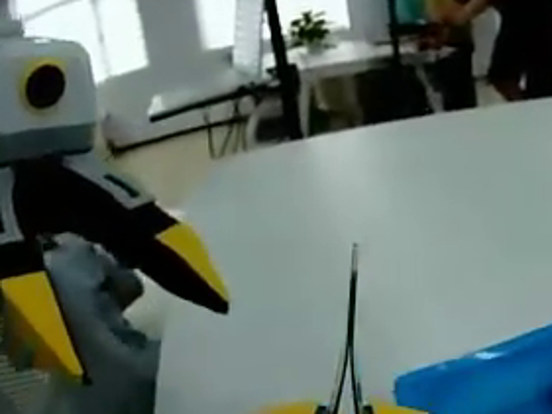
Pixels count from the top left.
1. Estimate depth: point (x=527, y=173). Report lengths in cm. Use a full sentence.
Seen from the camera, point (x=527, y=173) lies at a depth of 46.4 cm.
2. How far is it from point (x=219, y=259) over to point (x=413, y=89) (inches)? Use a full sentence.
In the real scene, point (x=219, y=259) and point (x=413, y=89) are separated by 83.0 in, point to point.
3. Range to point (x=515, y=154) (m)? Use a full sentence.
Measured from the camera, point (x=515, y=154) is 0.529 m away.
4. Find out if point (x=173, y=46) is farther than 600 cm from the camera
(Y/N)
N.
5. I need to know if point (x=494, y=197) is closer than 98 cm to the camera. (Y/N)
Y.
